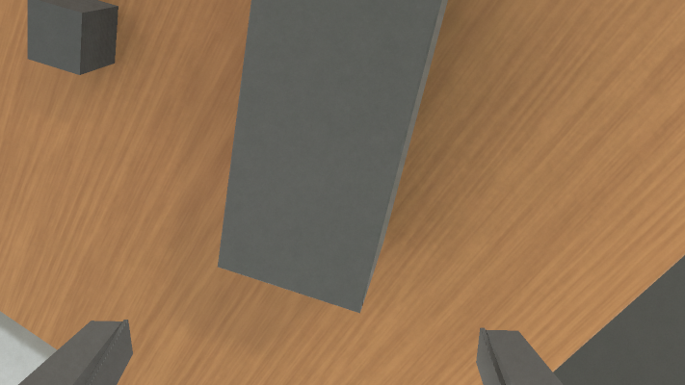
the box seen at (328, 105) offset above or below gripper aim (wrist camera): up by 0.028 m
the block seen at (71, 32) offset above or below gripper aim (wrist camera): up by 0.046 m
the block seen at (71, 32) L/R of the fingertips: left
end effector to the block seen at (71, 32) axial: 0.157 m
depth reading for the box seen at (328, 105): 0.205 m
